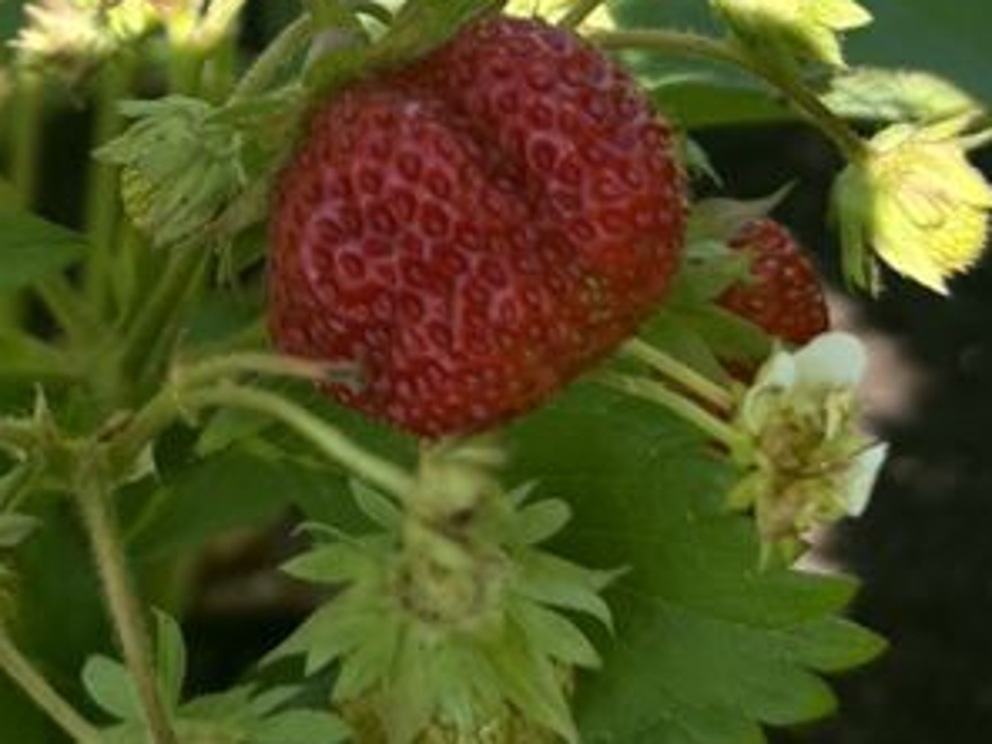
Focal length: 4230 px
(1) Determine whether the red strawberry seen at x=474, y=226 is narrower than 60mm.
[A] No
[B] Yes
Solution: [B]
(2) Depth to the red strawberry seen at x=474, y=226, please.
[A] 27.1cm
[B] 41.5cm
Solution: [A]
